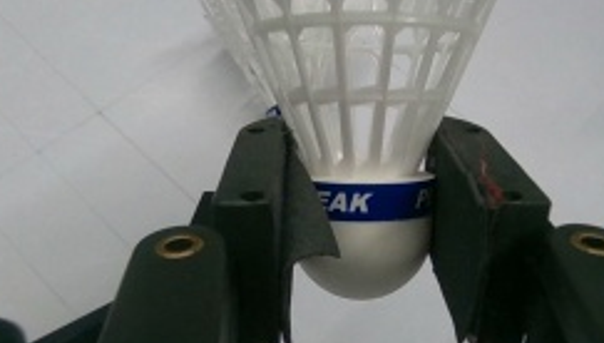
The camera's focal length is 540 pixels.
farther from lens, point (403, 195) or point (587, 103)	point (587, 103)
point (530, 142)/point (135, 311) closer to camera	point (135, 311)
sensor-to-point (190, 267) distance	7.2 cm
